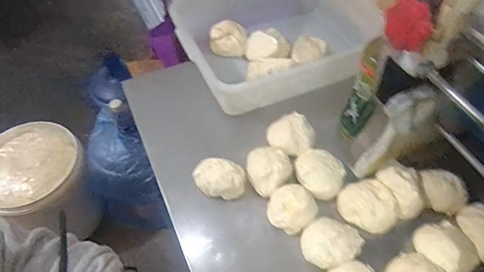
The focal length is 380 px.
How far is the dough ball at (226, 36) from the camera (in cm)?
74.3
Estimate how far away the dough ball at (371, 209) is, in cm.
53.0
